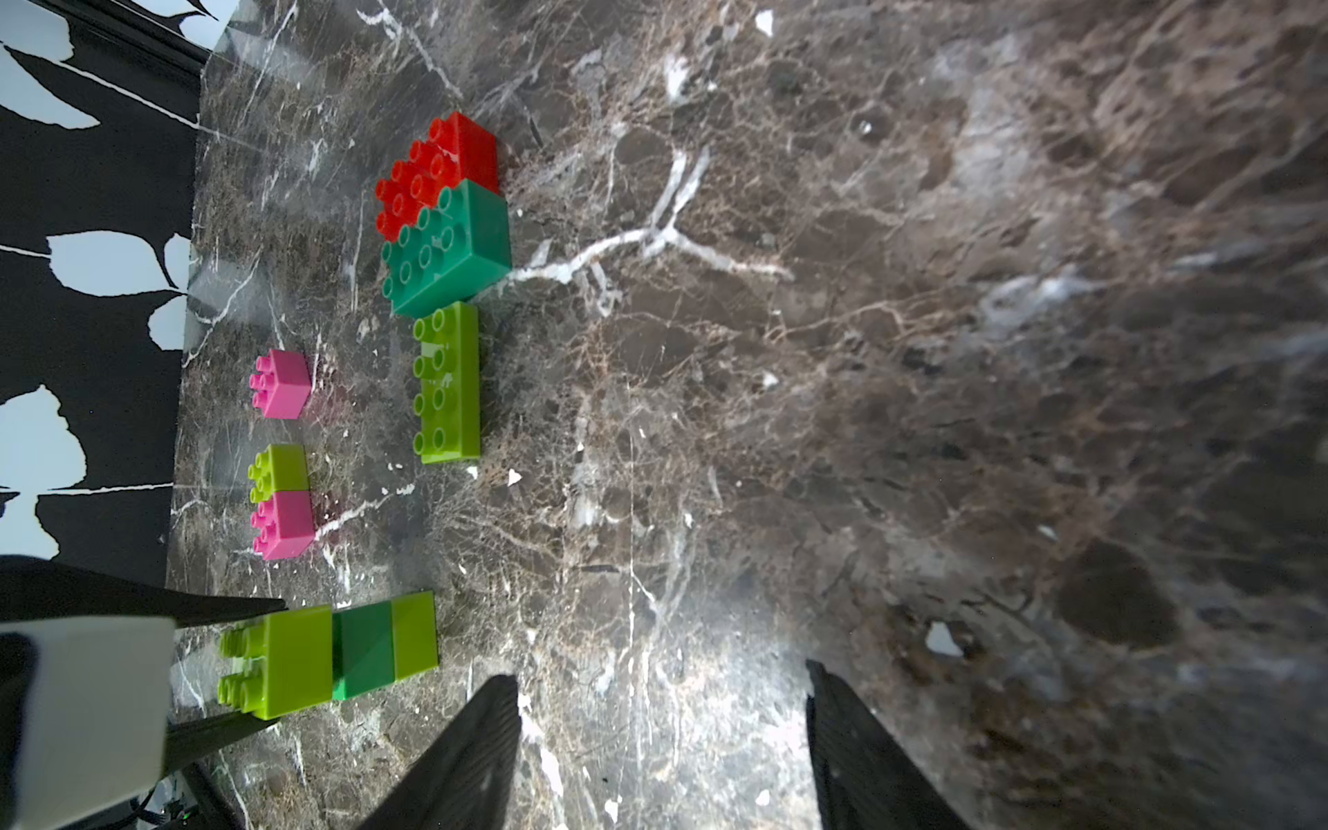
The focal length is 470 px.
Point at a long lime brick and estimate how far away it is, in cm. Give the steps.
Position in the image: (449, 330)
Endpoints: (445, 308), (447, 460)
Size in the image = √((447 - 445)² + (460 - 308)²) = 152 px
Real size ≈ 6.1 cm
Distance = focal length × real size / size in the image = 470 × 6.1 / 152 = 18.9 cm
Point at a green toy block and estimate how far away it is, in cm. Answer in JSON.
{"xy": [283, 644], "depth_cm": 16.2}
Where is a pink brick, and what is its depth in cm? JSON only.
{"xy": [279, 384], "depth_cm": 30.5}
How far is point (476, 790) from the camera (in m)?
0.074
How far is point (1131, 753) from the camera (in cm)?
8.3
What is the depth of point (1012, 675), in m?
0.094
